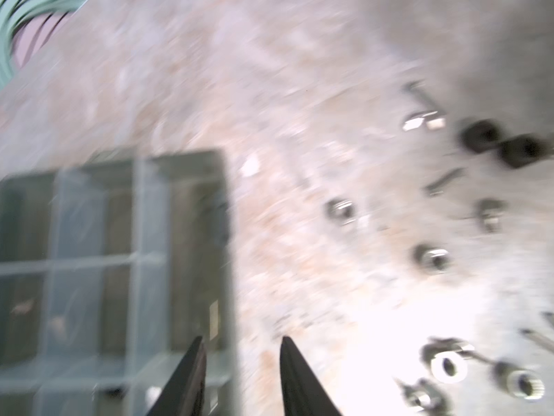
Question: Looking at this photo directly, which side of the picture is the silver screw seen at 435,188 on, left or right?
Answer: right

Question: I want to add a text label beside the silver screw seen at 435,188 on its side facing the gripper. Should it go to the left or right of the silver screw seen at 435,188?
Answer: left

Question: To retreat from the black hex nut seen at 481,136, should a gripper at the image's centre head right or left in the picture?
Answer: left

